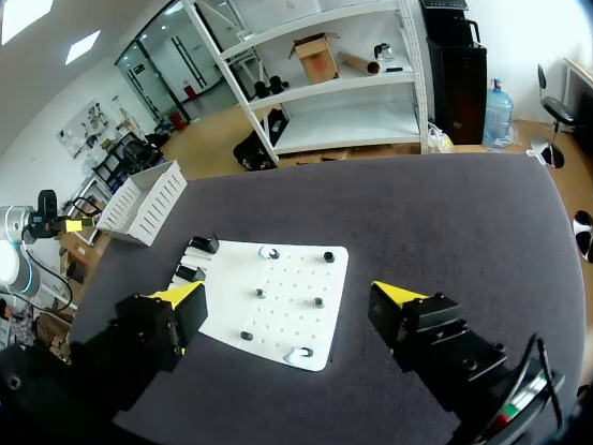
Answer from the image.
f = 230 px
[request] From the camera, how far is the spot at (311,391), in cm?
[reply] 20
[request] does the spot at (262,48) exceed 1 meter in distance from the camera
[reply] yes
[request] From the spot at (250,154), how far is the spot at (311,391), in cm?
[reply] 179
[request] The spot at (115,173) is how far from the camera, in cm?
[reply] 293
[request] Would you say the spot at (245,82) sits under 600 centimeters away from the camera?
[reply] yes
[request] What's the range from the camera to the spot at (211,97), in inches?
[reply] 135
